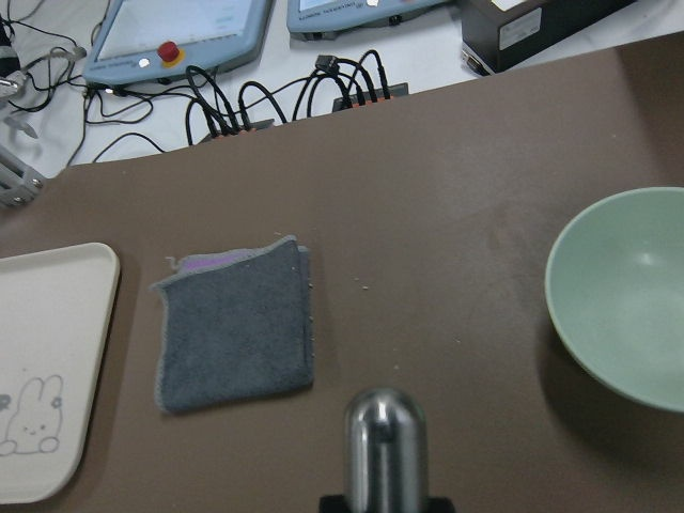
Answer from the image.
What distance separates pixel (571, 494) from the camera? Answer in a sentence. The depth is 28.6 centimetres.
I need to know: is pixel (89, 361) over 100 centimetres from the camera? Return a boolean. False
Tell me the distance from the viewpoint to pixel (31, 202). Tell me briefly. 53.0 centimetres.
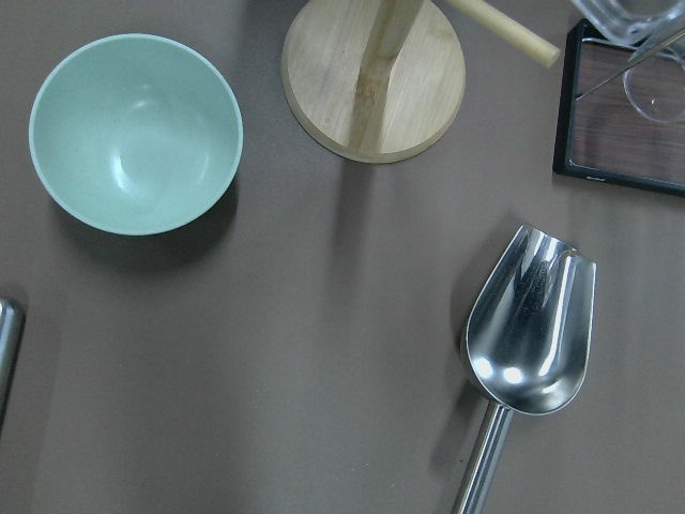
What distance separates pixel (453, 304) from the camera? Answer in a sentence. The depth is 39.5 centimetres.
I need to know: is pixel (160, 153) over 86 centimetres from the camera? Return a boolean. False
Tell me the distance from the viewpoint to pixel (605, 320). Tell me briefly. 41.0 centimetres.
